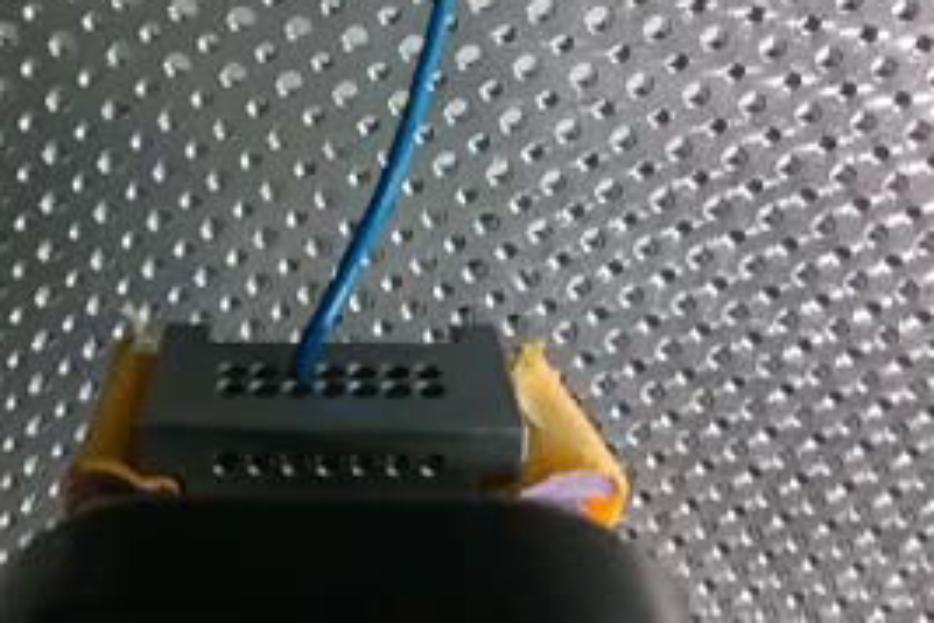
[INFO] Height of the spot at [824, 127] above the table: 0.0 centimeters.
